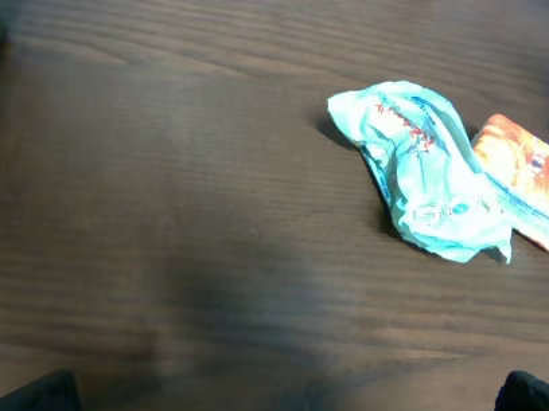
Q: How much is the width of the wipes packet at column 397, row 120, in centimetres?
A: roughly 5.0 centimetres
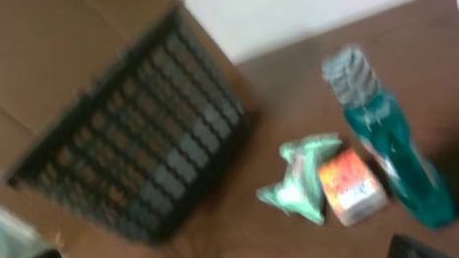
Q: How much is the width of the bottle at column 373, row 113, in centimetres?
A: roughly 3.3 centimetres
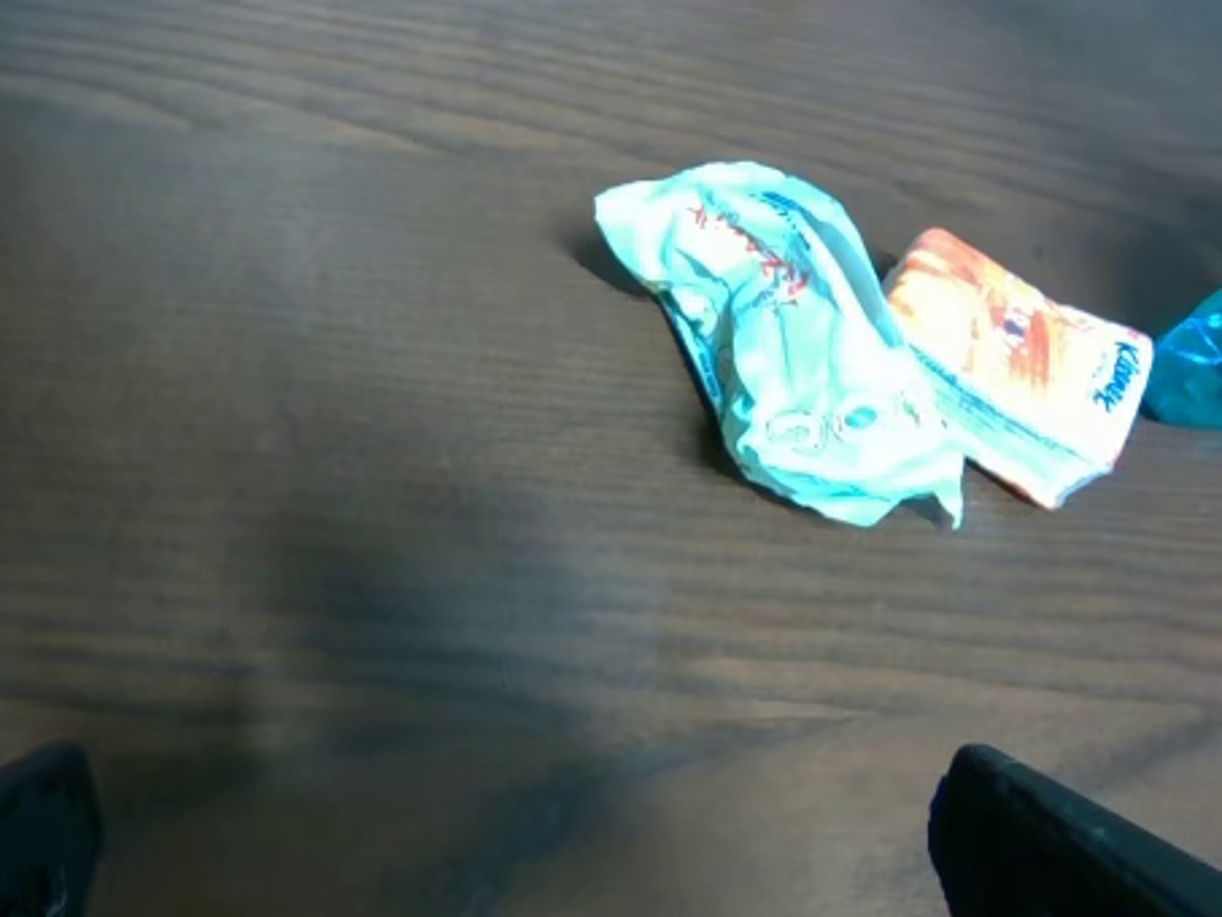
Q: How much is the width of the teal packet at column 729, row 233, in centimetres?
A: roughly 4.9 centimetres
